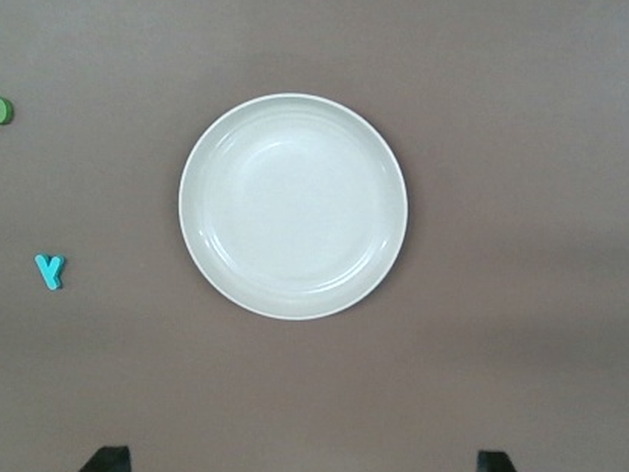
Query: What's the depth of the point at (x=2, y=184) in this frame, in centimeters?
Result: 55.4
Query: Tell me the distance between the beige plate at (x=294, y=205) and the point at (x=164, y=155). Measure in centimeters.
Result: 12.5
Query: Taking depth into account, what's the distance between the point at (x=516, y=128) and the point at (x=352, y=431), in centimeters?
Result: 32.9
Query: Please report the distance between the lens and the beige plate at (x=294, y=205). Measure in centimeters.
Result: 53.2
